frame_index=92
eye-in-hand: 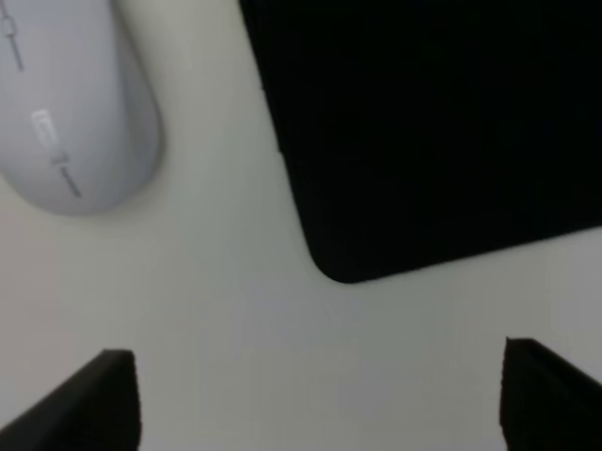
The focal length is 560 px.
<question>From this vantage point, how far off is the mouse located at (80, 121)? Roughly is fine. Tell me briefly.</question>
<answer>Roughly 19 cm from the viewpoint.</answer>
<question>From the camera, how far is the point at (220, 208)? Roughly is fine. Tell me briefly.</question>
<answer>Roughly 23 cm.</answer>
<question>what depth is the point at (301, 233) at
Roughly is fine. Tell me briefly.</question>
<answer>Roughly 23 cm.</answer>
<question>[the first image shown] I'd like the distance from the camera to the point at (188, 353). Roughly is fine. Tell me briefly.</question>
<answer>About 24 cm.</answer>
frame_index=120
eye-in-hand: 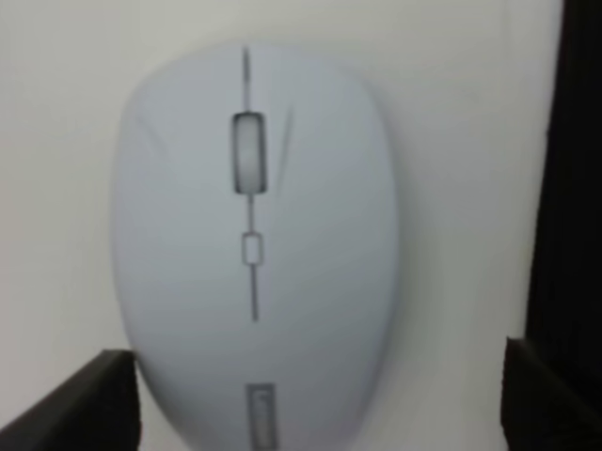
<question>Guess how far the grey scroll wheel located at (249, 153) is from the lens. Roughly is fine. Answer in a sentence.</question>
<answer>The camera is 11 cm from the grey scroll wheel located at (249, 153).</answer>
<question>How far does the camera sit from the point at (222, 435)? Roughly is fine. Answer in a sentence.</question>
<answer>I'd say 12 cm.</answer>
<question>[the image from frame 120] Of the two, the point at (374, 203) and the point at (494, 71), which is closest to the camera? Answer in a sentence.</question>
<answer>That would be the point at (374, 203).</answer>
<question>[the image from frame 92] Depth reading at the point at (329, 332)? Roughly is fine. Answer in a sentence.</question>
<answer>The camera is 24 cm from the point at (329, 332).</answer>
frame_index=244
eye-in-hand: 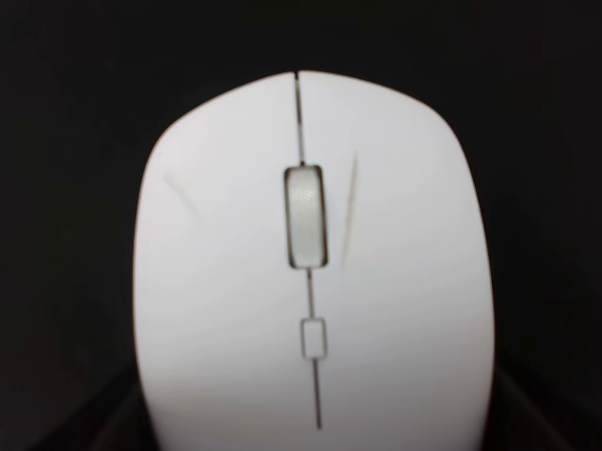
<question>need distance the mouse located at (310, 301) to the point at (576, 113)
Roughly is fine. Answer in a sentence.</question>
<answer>It's about 9 cm.</answer>
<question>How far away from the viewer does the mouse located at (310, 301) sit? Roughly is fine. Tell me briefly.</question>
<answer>About 9 cm from the camera.</answer>
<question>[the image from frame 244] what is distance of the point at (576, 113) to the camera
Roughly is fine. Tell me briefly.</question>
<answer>About 14 cm from the camera.</answer>
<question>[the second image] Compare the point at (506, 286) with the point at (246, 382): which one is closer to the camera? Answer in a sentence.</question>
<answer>That would be the point at (246, 382).</answer>
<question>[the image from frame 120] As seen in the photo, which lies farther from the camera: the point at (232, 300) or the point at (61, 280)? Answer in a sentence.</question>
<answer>It would be the point at (61, 280).</answer>
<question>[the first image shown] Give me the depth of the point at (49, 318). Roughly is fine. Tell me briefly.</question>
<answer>23 cm, roughly.</answer>
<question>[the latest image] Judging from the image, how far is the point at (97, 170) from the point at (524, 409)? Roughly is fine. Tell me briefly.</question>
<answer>Approximately 11 cm.</answer>
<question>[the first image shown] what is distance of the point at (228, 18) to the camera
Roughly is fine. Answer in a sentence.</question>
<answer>The camera is 21 cm from the point at (228, 18).</answer>
